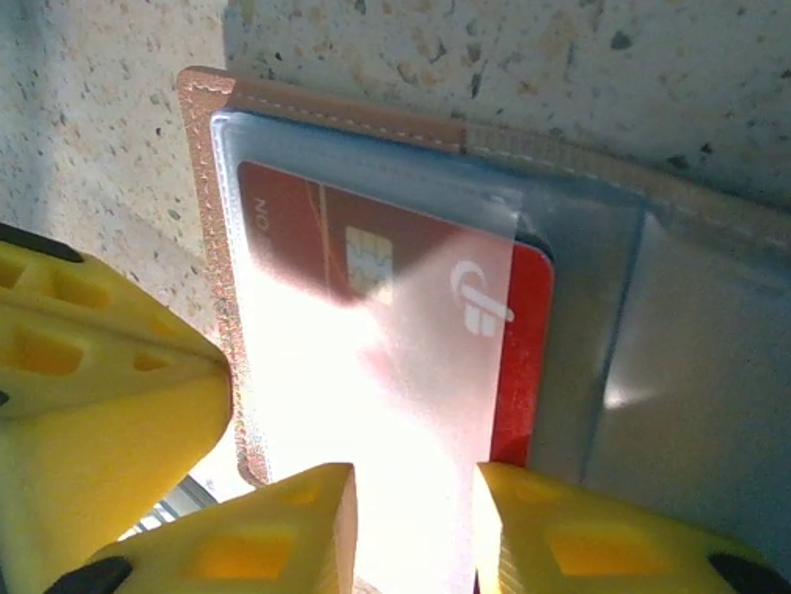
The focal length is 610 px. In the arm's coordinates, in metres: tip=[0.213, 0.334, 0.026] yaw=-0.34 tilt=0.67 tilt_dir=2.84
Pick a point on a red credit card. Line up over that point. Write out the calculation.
Red credit card: pixel (394, 321)
Spot straight below the gripper: (447, 459)
Gap right in the picture ≈ -0.010 m
Gap up in the picture ≈ 0.023 m
Picture right, in the arm's axes = (cos(yaw), sin(yaw)) = (cos(-0.34), sin(-0.34)) = (0.943, -0.333)
Picture up, in the arm's axes = (-sin(yaw), cos(yaw)) = (0.333, 0.943)
Move = gap right × picture right + gap up × picture up = -0.010 × (0.943, -0.333) + 0.023 × (0.333, 0.943) = (-0.002, 0.025) m
Target = tip + move = (0.213, 0.334) + (-0.002, 0.025) = (0.211, 0.359) m
Length of the move = √((-0.002)² + 0.025²) = 0.025 m
Already lined up (within 0.02 m)? 0.025 ≥ 0.02, so no
